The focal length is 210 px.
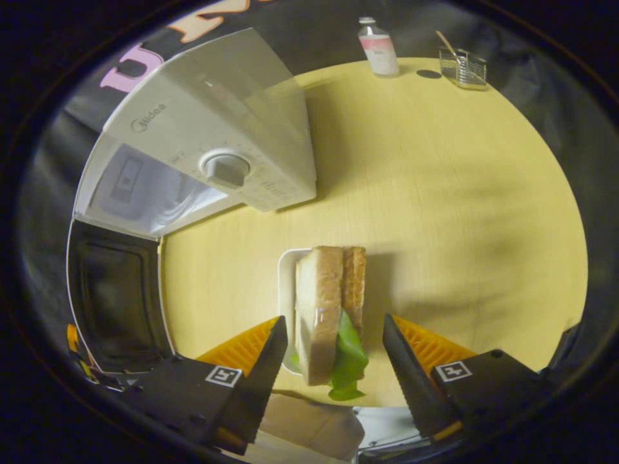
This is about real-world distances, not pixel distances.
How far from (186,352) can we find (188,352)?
11 millimetres

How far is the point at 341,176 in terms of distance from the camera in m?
0.269

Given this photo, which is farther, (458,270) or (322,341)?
(458,270)

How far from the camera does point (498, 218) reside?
0.170 m

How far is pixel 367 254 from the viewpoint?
0.231 meters

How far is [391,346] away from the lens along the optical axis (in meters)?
0.110

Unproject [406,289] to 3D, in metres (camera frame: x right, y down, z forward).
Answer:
(0.107, 0.072, 0.204)

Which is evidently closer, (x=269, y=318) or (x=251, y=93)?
(x=251, y=93)

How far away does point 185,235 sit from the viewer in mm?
387

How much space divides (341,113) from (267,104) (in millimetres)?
187

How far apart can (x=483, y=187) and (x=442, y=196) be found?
6.5 centimetres

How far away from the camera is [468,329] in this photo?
0.158 meters

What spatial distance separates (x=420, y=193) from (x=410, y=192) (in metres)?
0.013

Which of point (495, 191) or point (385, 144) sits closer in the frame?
point (495, 191)

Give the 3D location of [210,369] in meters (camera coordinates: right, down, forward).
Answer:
(-0.047, 0.068, 0.064)

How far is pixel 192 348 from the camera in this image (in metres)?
0.321

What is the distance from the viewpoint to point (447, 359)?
66mm
